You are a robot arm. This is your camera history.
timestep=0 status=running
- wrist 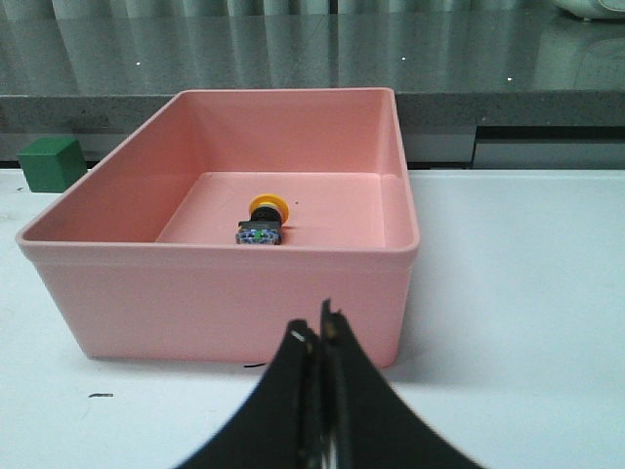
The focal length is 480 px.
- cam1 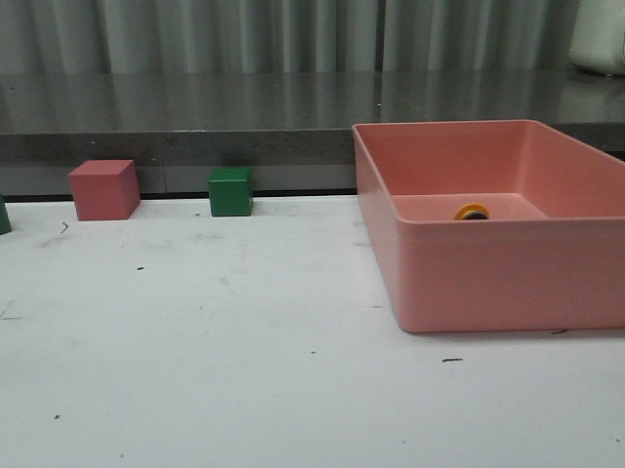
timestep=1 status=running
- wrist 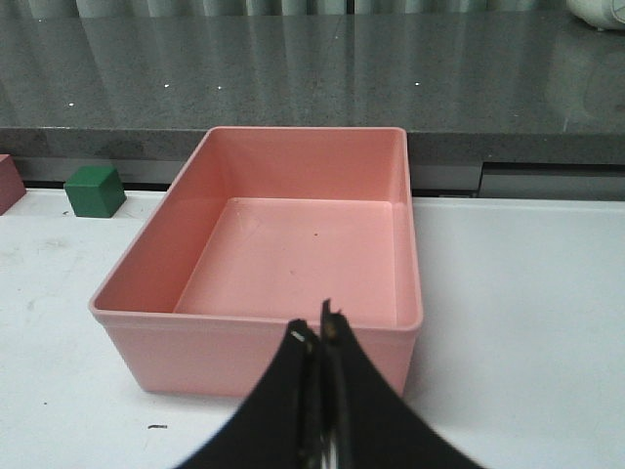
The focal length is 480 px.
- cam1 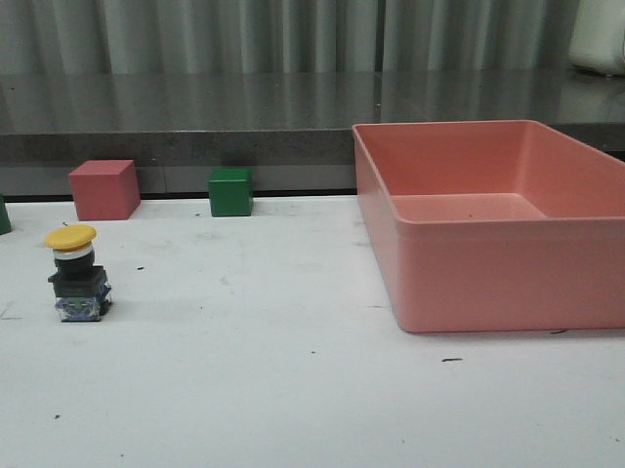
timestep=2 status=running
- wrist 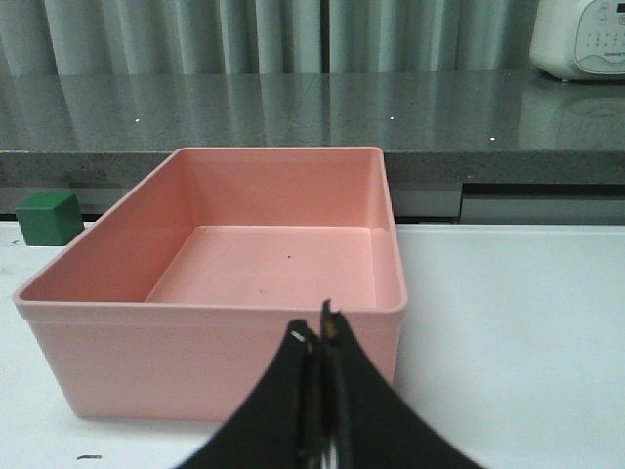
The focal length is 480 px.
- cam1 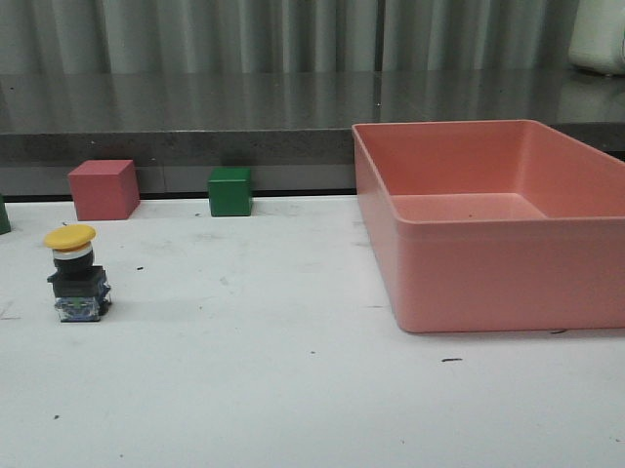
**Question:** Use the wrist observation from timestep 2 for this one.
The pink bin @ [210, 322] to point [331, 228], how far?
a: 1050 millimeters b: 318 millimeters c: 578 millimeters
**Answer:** b

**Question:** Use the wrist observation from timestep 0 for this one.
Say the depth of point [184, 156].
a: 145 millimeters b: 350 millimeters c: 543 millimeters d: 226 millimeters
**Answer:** c

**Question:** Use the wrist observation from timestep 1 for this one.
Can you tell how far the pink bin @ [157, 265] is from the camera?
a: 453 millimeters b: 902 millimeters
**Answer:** a

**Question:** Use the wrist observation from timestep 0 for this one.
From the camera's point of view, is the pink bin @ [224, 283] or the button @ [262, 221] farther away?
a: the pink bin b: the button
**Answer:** b

